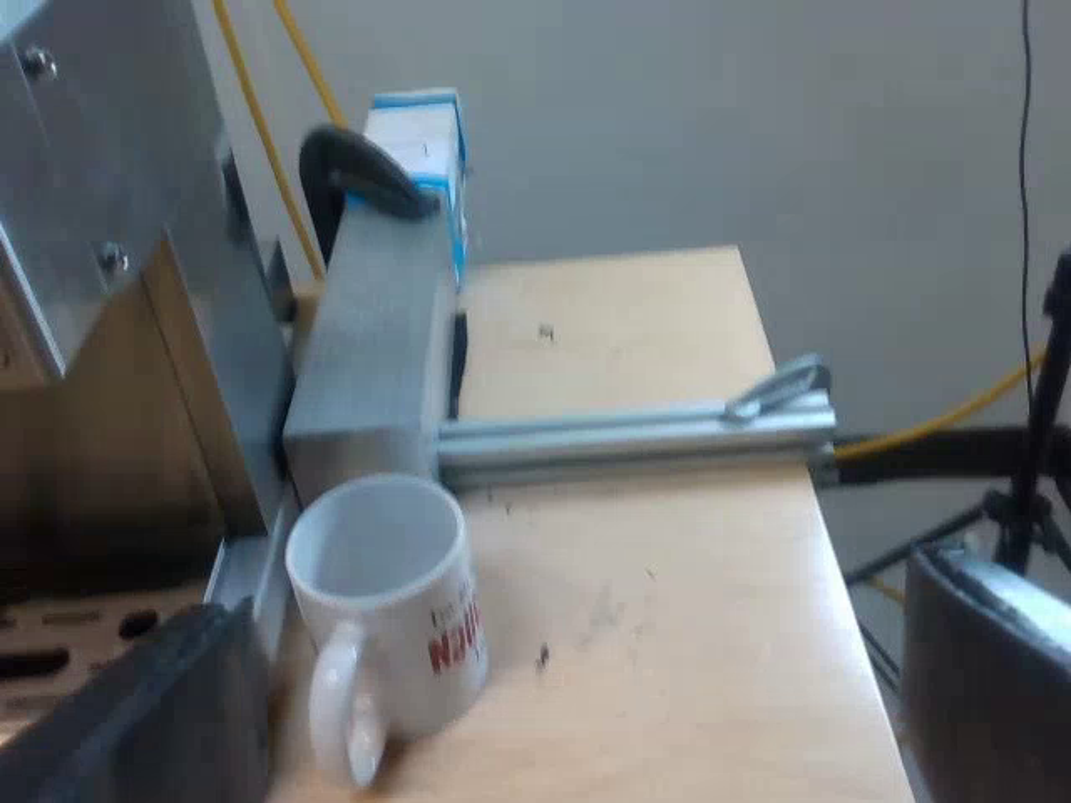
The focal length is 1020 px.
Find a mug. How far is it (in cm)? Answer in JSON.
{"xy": [377, 551], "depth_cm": 51.6}
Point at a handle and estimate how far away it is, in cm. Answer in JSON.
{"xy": [347, 728], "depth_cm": 42.9}
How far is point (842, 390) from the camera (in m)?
1.572
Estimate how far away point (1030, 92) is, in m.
1.292
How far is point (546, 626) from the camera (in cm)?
54.1
